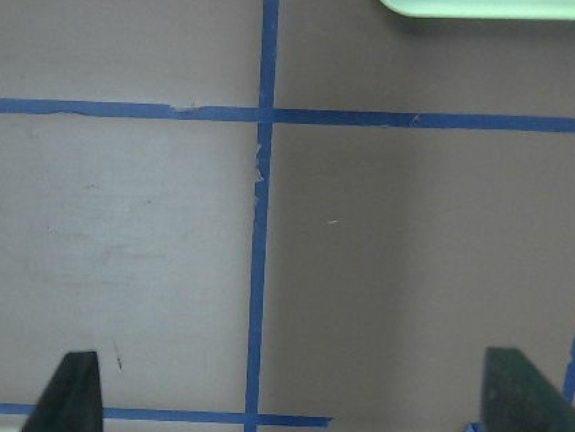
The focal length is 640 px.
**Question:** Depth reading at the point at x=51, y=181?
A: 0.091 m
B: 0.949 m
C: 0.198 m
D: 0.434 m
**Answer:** D

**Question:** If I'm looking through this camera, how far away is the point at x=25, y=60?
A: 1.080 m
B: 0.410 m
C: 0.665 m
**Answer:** B

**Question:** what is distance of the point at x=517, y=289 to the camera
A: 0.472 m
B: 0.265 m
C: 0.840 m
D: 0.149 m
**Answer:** A

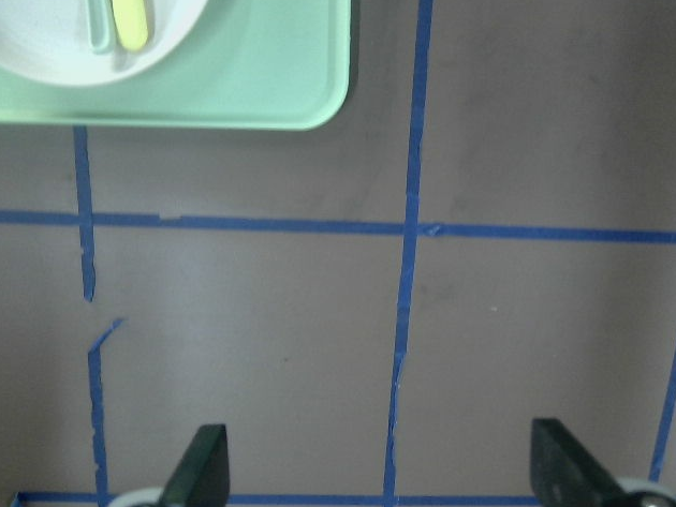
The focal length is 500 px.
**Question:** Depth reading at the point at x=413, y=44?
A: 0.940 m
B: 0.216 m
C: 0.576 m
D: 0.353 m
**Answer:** D

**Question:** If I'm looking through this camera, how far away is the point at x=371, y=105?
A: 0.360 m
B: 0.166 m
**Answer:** A

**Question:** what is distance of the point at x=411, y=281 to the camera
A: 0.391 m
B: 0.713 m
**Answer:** A

